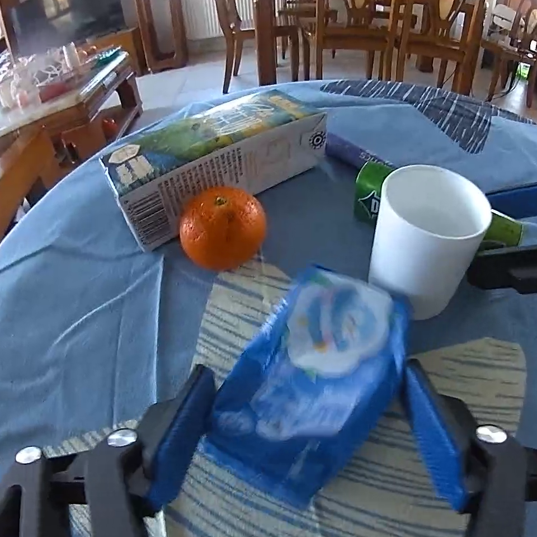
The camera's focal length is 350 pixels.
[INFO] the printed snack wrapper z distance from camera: 107 millimetres
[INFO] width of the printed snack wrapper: 50 millimetres
